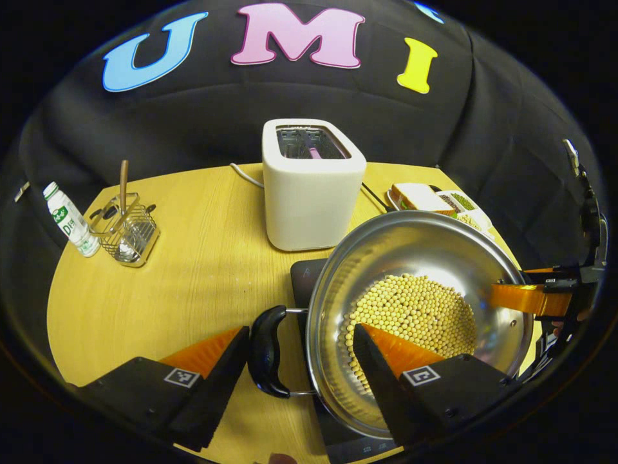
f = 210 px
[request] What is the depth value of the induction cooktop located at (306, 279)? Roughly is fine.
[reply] 24 cm.
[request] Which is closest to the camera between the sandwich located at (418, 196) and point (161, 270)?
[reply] Point (161, 270).
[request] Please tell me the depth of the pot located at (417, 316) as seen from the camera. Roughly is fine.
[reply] 19 cm.
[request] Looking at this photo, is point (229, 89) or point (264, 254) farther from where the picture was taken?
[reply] Point (229, 89).
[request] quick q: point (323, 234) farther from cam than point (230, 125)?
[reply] No.
